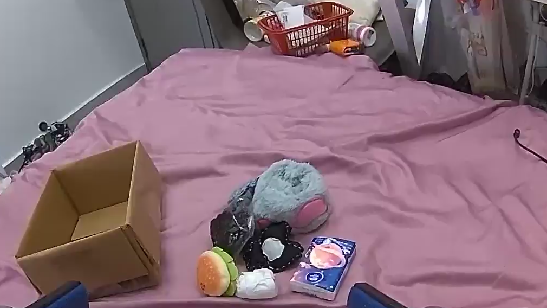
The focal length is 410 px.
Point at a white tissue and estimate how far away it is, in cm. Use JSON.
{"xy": [257, 283], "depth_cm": 39.4}
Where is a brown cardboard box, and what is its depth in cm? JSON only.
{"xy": [95, 219], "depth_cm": 59.1}
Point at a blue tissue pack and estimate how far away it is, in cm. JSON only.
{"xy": [320, 274], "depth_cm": 39.9}
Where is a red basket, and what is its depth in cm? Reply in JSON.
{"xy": [299, 41], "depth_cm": 83.2}
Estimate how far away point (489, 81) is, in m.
0.80
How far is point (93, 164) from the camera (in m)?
0.57
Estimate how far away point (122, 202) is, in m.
0.61
